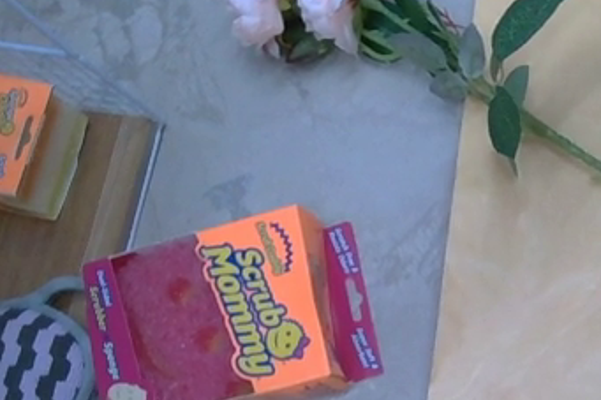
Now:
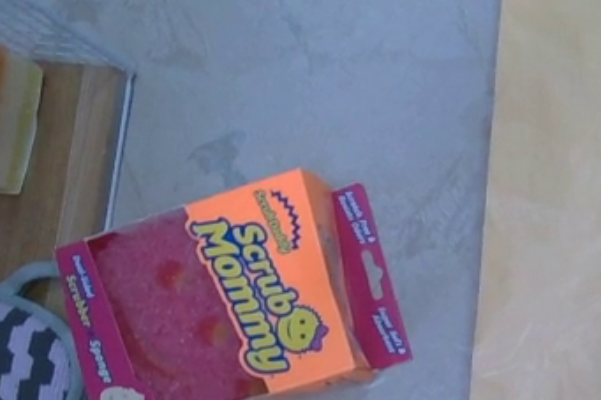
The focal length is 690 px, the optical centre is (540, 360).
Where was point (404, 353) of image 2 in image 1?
[376, 368]
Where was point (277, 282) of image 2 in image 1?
[269, 299]
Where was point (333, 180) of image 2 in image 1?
[325, 218]
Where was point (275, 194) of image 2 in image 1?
[274, 225]
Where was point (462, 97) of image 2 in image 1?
[440, 153]
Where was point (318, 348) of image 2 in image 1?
[300, 356]
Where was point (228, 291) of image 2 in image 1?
[227, 305]
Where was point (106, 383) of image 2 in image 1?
[115, 379]
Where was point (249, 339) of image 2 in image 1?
[241, 346]
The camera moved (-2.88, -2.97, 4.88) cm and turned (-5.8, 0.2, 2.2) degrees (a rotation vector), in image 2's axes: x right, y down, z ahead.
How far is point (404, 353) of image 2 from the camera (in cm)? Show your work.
Same point in image 1: (376, 368)
Lens distortion: small
With the camera's turn undone = (376, 368) rotated by (5.8, -0.2, -2.2) degrees = (372, 304)
Shift in y = 304 - 353 = -49 px
Pixels from centre = 304 - 360 = -56 px
Depth = (focal length * move down - pixels from centre * move ahead) / shift = (690 * (-2.97) - (-56) * 4.88) / (-49) = (-2049.3 - (-273.28)) / (-49) = -1776.02 / (-49) = 36.2 cm
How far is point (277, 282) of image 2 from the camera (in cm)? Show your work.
Same point in image 1: (269, 299)
Lens distortion: small
With the camera's turn undone = (269, 299) rotated by (5.8, -0.2, -2.2) degrees = (259, 238)
Shift in y = 238 - 282 = -44 px
Pixels from centre = 238 - 360 = -122 px
Depth = (focal length * move down - pixels from centre * move ahead) / shift = (690 * (-2.97) - (-122) * 4.88) / (-44) = (-2049.3 - (-595.36)) / (-44) = -1453.94 / (-44) = 33.0 cm
